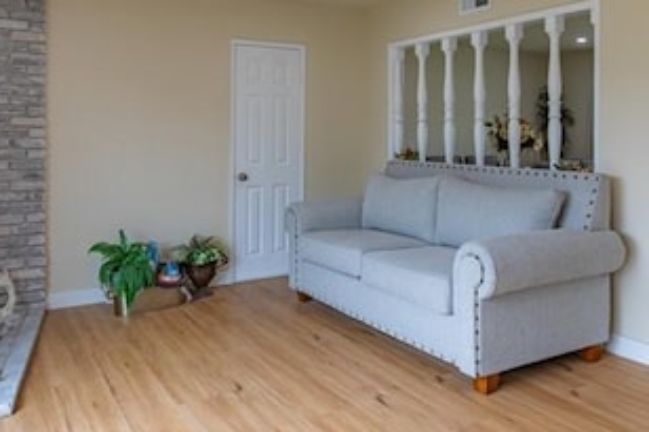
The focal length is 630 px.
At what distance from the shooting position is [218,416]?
2.97 metres

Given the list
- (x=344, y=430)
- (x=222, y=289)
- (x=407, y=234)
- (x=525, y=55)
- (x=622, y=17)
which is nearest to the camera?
(x=344, y=430)

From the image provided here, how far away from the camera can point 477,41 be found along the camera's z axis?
4.42 metres

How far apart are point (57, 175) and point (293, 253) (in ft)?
5.74

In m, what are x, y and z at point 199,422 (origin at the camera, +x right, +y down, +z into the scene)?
(-0.53, 0.88, 2.92)

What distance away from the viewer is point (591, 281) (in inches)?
132

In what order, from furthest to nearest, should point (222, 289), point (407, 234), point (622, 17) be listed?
point (222, 289)
point (407, 234)
point (622, 17)

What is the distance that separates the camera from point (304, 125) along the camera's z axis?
5.48m

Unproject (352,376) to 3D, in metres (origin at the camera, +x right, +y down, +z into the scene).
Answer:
(0.16, 0.81, 3.39)

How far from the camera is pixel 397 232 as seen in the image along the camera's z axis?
4.44 metres

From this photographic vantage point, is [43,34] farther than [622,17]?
Yes

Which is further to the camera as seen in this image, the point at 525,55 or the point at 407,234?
the point at 525,55

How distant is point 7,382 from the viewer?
3266 millimetres

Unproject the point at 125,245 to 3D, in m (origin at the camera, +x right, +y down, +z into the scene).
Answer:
(-1.38, 0.18, 4.65)

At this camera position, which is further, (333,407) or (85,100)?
(85,100)

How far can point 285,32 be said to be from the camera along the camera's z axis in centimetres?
530

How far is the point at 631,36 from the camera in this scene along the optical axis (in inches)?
129

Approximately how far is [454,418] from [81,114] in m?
3.35

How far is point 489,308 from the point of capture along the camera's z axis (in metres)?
3.04

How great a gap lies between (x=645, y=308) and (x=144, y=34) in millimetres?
3888

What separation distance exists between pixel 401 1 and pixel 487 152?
60.9 inches

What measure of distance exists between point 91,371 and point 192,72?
2.41 m

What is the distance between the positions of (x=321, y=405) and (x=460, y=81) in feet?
16.2
